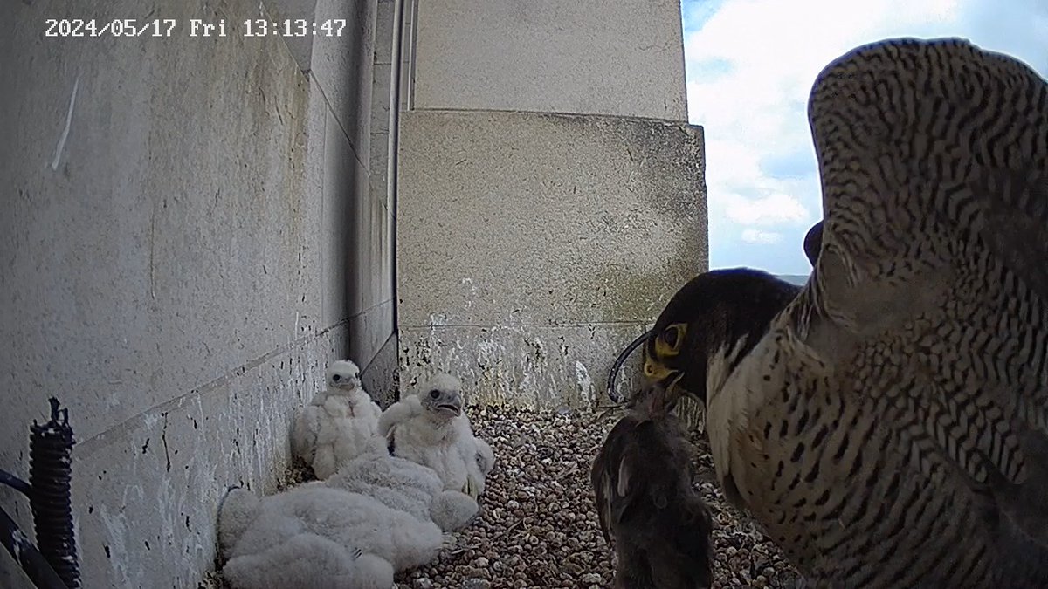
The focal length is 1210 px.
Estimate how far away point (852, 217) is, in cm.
100.4
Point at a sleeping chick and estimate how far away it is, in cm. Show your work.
Position in the image: (336, 422)
Edge pixels: (316, 477), (358, 369)
Span in the image = √((358 − 316)² + (477 − 369)²) = 116 px
Real span ≈ 16.6 cm
Depth = focal length × real span ÷ span in the image = 1210 × 16.6 ÷ 116 = 173.2 cm
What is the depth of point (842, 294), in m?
1.008
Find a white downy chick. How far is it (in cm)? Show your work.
Position in the image: (405, 489)
Edge pixels: (342, 467), (475, 515)
Span in the image = √((475 − 342)² + (515 − 467)²) = 141 px
Real span ≈ 18.3 cm
Depth = focal length × real span ÷ span in the image = 1210 × 18.3 ÷ 141 = 157.0 cm
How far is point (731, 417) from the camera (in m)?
1.087
